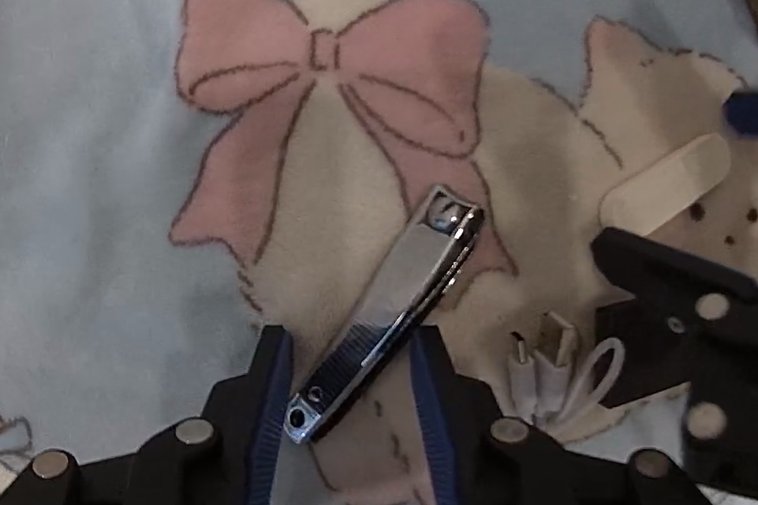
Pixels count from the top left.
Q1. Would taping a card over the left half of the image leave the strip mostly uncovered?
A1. yes

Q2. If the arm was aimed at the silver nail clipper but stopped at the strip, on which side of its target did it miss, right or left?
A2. right

